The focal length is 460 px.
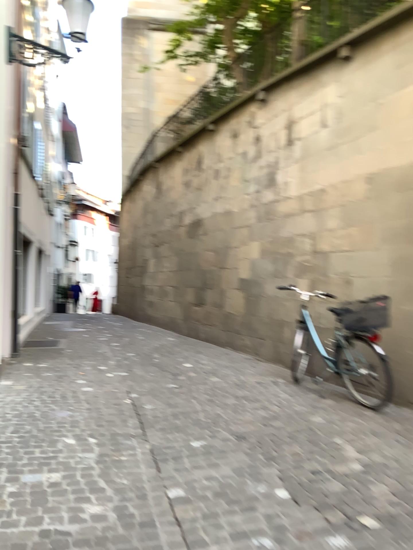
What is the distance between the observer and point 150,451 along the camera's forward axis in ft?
11.0

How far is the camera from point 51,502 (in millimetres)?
2514

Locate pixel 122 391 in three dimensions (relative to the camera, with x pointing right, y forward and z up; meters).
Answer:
(-0.90, 4.93, -1.32)

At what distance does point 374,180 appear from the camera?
4.81 meters

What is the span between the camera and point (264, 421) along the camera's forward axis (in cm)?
399

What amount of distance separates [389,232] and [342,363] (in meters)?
1.40

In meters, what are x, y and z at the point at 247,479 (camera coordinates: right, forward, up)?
(0.26, 2.89, -1.33)

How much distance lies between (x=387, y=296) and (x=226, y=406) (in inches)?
76.4

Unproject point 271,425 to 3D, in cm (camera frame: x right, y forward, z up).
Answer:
(56, 388, -133)

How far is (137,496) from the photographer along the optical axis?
266 centimetres

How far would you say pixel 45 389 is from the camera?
4.77 meters

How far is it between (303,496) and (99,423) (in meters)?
1.93

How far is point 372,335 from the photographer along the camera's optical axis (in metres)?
4.27

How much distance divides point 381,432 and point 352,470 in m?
0.84

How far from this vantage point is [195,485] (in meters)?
2.81

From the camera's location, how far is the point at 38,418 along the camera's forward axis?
3.87 m
